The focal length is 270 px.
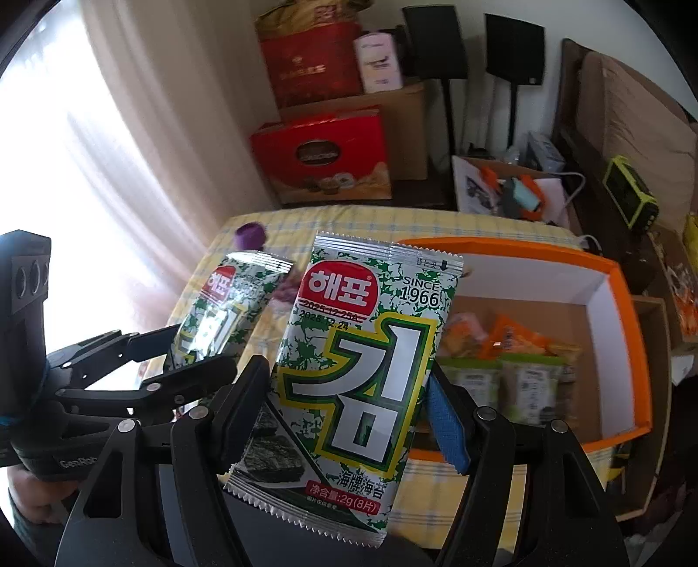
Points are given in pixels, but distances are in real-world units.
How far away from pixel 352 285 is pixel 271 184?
677 millimetres

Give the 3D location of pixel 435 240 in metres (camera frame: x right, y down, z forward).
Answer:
(0.086, -0.045, 0.233)

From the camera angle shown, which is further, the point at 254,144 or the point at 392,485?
the point at 254,144

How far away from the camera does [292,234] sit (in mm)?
390

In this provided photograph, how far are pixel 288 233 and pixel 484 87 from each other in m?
0.878

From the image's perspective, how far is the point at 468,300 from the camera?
26.6cm

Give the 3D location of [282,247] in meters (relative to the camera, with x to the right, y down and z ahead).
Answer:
(-0.086, -0.061, 0.380)

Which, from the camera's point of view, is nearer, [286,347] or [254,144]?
[286,347]

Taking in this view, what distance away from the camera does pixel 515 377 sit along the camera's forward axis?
0.616 ft

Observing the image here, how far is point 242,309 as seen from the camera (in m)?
0.143

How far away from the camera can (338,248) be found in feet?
0.443

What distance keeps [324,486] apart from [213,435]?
0.171 feet

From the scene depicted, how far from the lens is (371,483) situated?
86 millimetres

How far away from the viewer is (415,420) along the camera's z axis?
0.094 meters

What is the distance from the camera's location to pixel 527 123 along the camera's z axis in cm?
69.4

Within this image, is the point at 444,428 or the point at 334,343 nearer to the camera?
the point at 444,428

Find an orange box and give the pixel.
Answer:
(618, 305)

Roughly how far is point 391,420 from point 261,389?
0.054 metres
